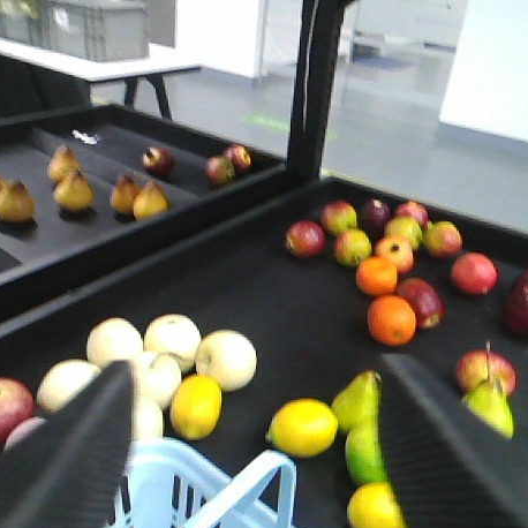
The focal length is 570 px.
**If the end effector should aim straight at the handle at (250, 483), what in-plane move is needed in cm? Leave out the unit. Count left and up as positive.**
(+0.3, -19.8)

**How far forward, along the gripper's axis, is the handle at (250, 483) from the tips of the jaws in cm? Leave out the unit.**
18.3

